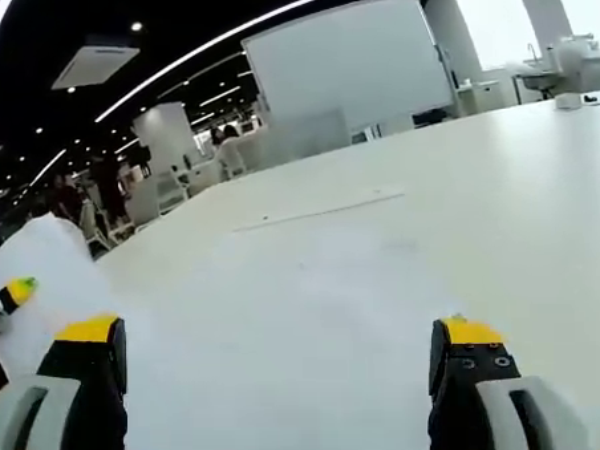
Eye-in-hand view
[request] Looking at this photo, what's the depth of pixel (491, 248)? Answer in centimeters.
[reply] 21.1 cm, roughly.
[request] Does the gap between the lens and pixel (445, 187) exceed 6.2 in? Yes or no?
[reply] Yes.
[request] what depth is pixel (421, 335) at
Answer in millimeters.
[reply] It's roughly 166 mm from the lens.
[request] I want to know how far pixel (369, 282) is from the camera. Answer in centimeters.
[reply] Estimated at 24.2 cm.
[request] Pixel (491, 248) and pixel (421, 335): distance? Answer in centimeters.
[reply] The distance is about 11.5 cm.
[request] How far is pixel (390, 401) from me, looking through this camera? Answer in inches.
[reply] Maybe 5.0 in.
